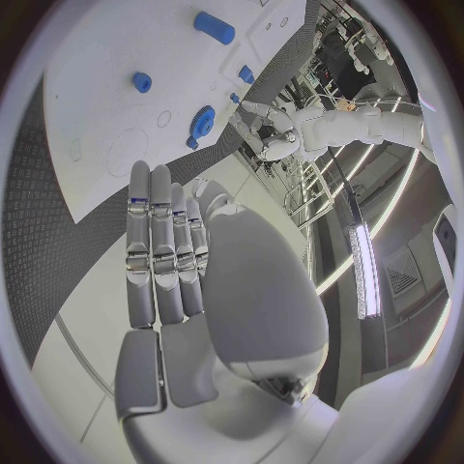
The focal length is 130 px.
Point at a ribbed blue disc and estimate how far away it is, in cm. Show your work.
Pixel: (201, 122)
Edge pixels: (194, 136), (211, 108)
Span in the image = √((211 - 194)² + (136 - 108)²) = 33 px
Physical span ≈ 5.5 cm
Depth = focal length · physical span / span in the image = 130 · 5.5 / 33 = 21.7 cm
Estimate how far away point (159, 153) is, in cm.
19.0
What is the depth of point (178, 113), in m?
0.16
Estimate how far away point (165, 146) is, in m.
0.19
